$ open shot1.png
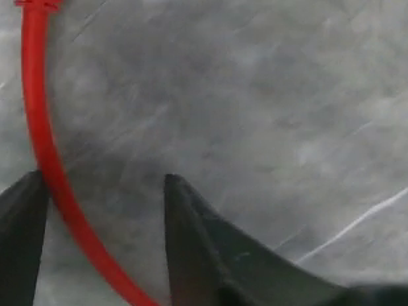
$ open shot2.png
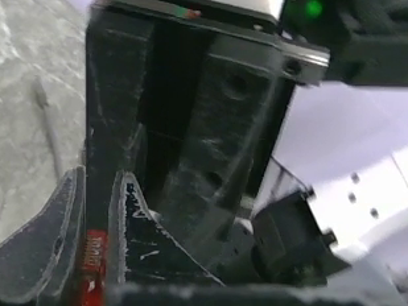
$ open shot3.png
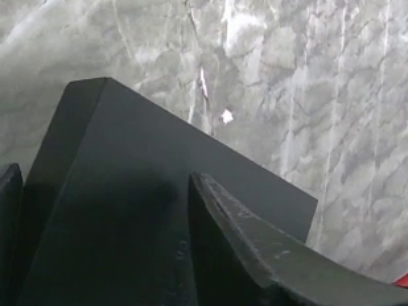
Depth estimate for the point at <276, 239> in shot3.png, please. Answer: 99 millimeters
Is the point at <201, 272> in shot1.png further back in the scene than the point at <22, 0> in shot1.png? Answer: no
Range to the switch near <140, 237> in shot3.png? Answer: 150 millimeters
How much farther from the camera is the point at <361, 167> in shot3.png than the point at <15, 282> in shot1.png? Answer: 157 millimeters
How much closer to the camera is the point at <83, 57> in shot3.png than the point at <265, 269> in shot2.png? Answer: 359 millimeters
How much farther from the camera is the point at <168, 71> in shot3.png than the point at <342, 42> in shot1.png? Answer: 32 millimeters
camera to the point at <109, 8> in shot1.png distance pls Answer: 133 millimeters
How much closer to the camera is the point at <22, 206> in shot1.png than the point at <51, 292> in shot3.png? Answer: 24 millimeters
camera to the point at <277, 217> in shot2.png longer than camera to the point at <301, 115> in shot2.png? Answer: no
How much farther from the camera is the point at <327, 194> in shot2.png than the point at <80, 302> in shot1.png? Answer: 320 millimeters
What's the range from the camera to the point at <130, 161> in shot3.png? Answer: 146 millimeters
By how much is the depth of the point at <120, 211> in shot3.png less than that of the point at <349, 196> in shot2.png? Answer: 336 millimeters
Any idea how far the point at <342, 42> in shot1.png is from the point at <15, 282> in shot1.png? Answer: 108 millimeters
